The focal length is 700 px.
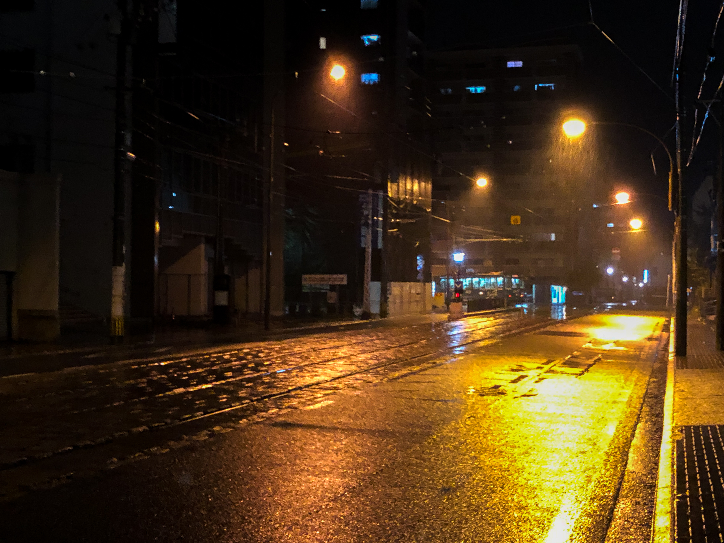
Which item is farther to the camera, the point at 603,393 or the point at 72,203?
the point at 72,203

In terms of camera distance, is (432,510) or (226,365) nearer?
(432,510)

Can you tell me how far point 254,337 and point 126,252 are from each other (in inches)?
400

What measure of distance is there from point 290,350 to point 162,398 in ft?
29.9

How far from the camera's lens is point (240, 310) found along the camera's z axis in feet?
143

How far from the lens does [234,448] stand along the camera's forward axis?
8.23 metres

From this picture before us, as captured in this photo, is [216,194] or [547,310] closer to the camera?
[216,194]

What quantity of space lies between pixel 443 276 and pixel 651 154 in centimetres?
4892

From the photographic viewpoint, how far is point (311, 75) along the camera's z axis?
59.2m

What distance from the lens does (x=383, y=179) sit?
56219 mm

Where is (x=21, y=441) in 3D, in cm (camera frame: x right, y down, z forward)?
(-410, 204, 845)

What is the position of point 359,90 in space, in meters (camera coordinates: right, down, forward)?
(-0.20, -16.11, 62.38)

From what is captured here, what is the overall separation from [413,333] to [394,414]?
19.6 metres

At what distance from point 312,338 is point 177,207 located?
43.2 ft

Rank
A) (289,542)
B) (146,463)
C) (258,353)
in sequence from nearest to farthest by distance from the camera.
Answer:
1. (289,542)
2. (146,463)
3. (258,353)

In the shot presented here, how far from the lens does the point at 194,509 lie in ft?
19.3

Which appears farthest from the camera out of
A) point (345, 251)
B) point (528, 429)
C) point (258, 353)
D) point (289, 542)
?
point (345, 251)

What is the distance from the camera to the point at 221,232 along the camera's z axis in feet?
105

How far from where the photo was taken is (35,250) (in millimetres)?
23703

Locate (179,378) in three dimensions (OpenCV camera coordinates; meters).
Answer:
(-3.77, 2.20, 14.46)

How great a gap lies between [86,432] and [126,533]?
407cm

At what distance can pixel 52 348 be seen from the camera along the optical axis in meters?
21.4

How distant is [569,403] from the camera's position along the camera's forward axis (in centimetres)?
1224
